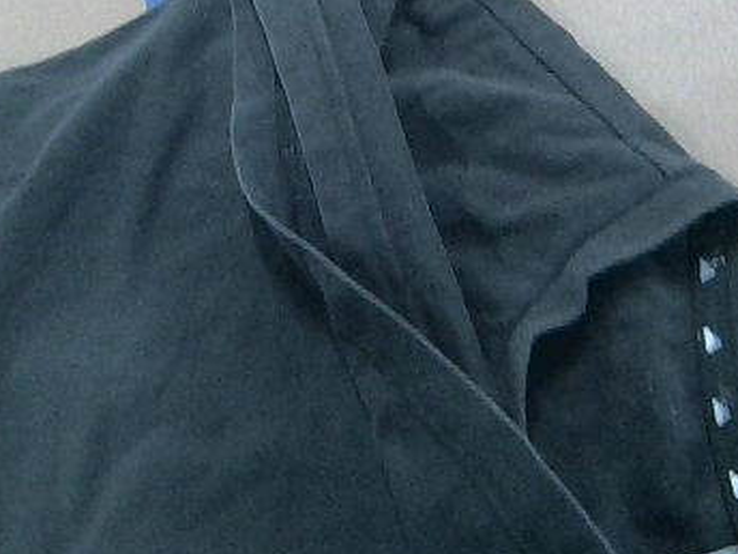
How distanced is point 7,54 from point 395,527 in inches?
10.49

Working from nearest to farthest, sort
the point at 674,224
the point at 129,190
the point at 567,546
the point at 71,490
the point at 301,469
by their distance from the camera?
the point at 567,546 → the point at 674,224 → the point at 301,469 → the point at 71,490 → the point at 129,190

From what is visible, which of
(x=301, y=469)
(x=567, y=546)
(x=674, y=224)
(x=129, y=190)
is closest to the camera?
(x=567, y=546)

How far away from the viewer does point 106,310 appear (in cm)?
36.1

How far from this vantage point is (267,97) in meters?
0.35

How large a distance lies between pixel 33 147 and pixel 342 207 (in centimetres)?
14.7

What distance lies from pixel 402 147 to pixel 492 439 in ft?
0.33

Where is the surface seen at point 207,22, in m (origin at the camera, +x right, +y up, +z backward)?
(-0.063, 0.099, -0.381)

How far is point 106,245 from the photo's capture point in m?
0.37

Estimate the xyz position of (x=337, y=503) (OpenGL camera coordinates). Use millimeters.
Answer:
(-10, -70, -312)

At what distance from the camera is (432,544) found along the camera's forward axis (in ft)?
0.97

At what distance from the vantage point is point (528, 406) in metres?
0.30

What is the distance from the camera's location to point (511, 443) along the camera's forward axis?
0.931ft

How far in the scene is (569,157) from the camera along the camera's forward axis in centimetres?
31.3

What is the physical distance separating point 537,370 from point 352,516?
7.2cm

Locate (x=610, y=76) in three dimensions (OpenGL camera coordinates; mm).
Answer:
(79, 66, -324)

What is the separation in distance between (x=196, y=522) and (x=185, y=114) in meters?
0.15

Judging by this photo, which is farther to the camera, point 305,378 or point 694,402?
point 305,378

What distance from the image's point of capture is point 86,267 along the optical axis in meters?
0.37

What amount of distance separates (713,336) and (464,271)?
78 mm

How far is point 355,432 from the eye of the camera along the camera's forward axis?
31.4 cm

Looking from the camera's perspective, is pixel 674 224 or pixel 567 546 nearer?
pixel 567 546
